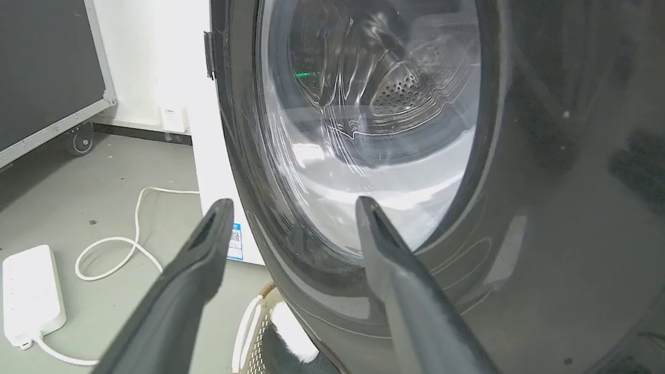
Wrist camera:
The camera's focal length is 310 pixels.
1. distance from camera to the spot at (46, 358)? Use centimetres.
The depth of the spot at (46, 358) is 46.5 cm.
2. distance from camera to the spot at (93, 14)? Use centimetres.
The depth of the spot at (93, 14) is 88.6 cm.
3. distance from camera to the spot at (87, 93)? Use centimetres.
The depth of the spot at (87, 93) is 93.3 cm.
4. distance from camera to the spot at (127, 135)? Use centimetres.
The depth of the spot at (127, 135) is 114.4 cm.
5. distance from camera to the spot at (121, 163)? Use centimetres.
The depth of the spot at (121, 163) is 98.6 cm.
6. distance from camera to the spot at (249, 334)? Use centimetres.
The depth of the spot at (249, 334) is 42.1 cm.
7. Camera distance of the spot at (49, 316)? Use centimetres.
Measured from the camera, the spot at (49, 316) is 49.8 cm away.
